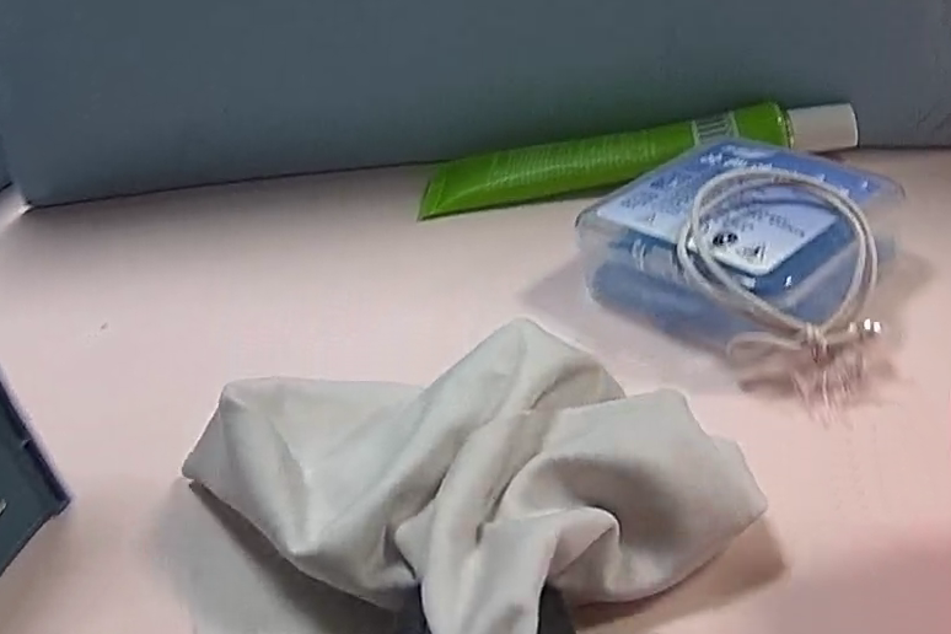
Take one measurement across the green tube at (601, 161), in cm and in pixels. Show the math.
Actual size ≈ 13.1 cm
Edge pixels: (424, 194), (790, 126)
Size in the image = √((790 - 424)² + (194 - 126)²) = 372 px
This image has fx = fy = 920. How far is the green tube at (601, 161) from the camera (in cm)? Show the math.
Distance = focal length · actual size / size in the image = 920 · 13.1 / 372 = 32.4 cm
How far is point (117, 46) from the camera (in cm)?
35.7
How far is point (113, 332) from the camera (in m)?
0.30
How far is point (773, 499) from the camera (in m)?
0.18
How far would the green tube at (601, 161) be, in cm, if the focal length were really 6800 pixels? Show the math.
Distance = focal length · actual size / size in the image = 6800 · 13.1 / 372 = 239.5 cm
